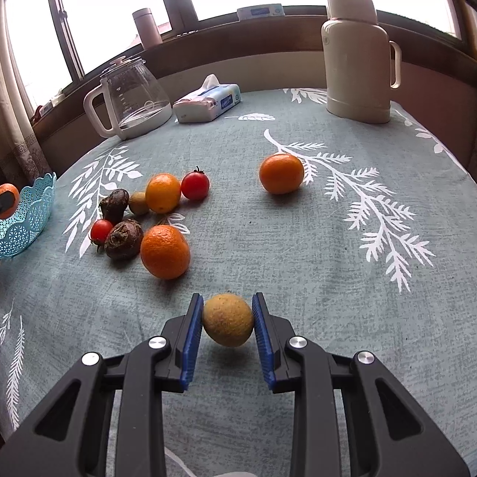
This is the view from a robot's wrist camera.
Someone says the tissue pack is nearer to the camera than the yellowish-tan fruit at [228, 321]. Are they right?
Options: yes | no

no

If the two were slid sideways, each keeping its distance from the camera, until they overlapped in the picture, which of the tissue pack or the yellowish-tan fruit at [228, 321] would be on top?
Options: the yellowish-tan fruit | the tissue pack

the yellowish-tan fruit

